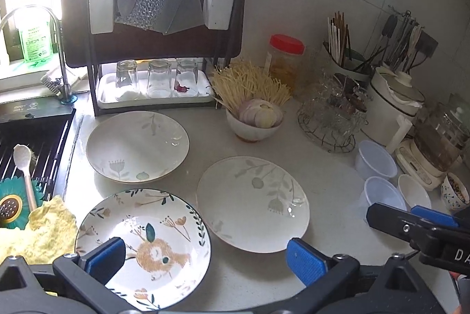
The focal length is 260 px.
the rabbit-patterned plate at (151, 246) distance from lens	350mm
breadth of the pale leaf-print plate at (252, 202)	184mm
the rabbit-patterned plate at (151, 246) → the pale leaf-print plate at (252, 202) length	180mm
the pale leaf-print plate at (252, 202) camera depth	425mm
